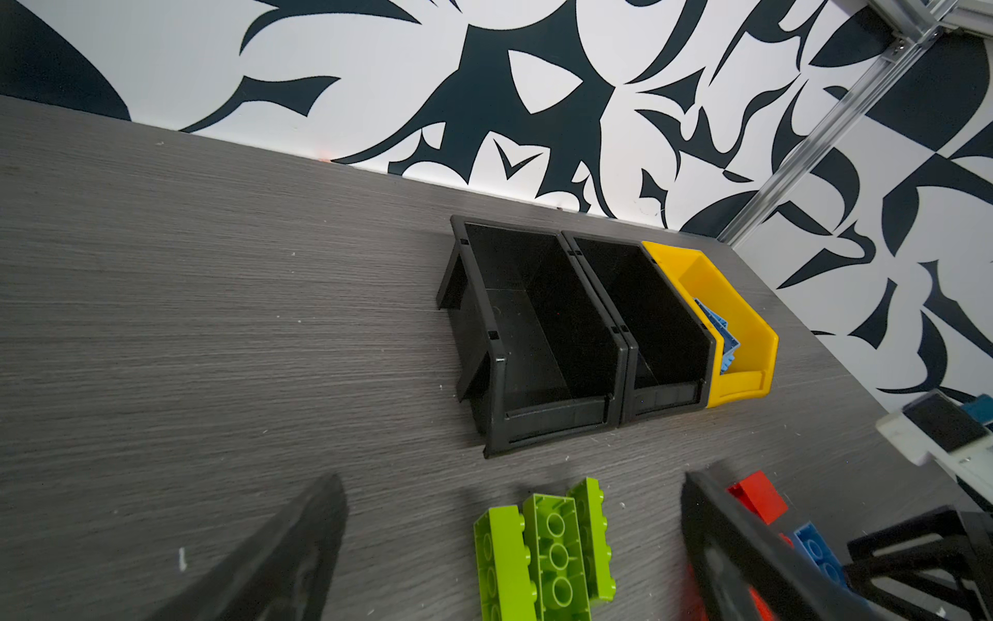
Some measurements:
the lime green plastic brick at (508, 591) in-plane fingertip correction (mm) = right by 1 and down by 124
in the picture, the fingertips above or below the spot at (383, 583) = above
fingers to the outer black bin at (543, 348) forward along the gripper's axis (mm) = 233
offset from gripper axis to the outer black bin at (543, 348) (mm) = right by 39 and down by 114
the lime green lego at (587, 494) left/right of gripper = right
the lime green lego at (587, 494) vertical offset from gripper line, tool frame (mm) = down by 131
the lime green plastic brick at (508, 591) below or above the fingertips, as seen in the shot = below
